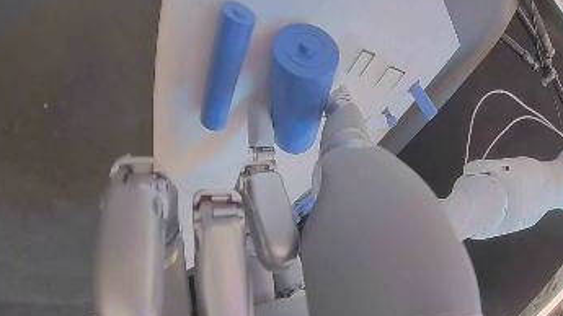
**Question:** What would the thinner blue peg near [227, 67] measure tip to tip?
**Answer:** Best guess, 4.9 centimeters.

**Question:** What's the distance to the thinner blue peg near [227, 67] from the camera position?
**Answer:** Somewhere near 8.1 centimeters.

